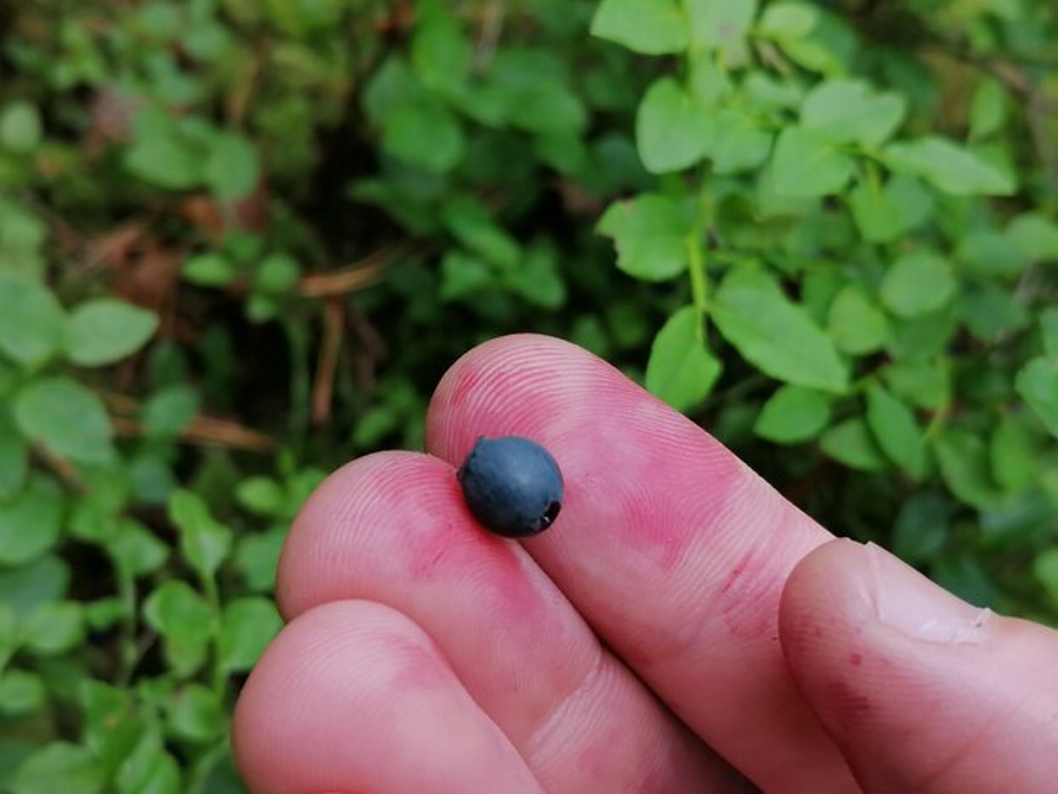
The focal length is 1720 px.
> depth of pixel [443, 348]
~31.5 centimeters
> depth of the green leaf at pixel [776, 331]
~23.5 centimeters
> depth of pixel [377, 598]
~21.1 centimeters
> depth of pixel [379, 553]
~21.1 centimeters
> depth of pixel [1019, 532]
~26.4 centimeters
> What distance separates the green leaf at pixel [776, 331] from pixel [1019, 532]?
~5.9 centimeters
